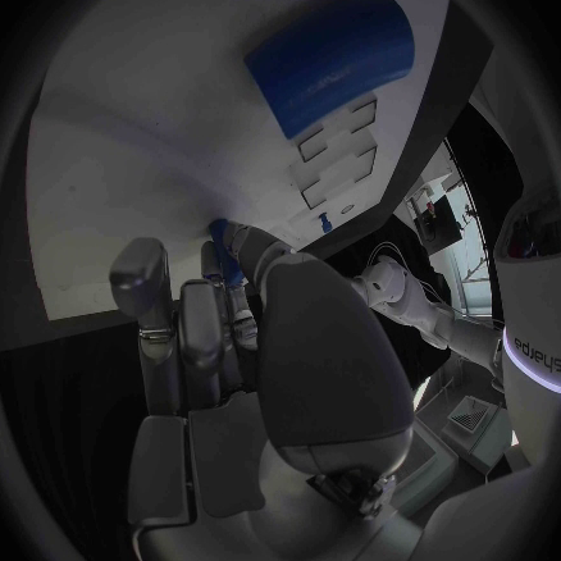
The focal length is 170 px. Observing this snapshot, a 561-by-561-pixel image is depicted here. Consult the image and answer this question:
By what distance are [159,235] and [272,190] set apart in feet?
0.309

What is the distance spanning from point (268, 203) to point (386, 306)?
39.9cm

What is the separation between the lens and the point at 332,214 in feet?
0.808

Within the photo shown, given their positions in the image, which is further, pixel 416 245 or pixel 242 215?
pixel 416 245

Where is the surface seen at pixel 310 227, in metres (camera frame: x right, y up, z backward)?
(0.047, 0.067, -0.264)

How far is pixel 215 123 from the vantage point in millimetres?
69

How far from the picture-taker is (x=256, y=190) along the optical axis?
0.133 m

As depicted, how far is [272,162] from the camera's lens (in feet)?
0.369

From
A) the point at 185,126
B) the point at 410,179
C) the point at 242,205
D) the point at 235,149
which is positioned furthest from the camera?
the point at 410,179

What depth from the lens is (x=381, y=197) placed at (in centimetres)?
29.2

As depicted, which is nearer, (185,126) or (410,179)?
(185,126)

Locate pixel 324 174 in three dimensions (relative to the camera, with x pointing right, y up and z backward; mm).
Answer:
(34, 65, -121)

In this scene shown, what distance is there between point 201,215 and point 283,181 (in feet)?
0.235

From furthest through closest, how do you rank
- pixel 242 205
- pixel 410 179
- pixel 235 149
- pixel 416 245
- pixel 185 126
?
pixel 416 245, pixel 410 179, pixel 242 205, pixel 235 149, pixel 185 126

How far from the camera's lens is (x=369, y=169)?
13.1 centimetres

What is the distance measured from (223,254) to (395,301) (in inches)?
16.61

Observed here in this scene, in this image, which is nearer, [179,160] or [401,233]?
[179,160]

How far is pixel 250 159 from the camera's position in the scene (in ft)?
0.333

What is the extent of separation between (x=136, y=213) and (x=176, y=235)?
0.122 ft

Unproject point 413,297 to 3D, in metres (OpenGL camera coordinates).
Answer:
(0.360, -0.035, -0.389)

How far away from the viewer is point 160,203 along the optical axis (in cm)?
7.7

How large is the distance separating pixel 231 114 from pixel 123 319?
12.04 inches

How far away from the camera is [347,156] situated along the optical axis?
0.112 meters
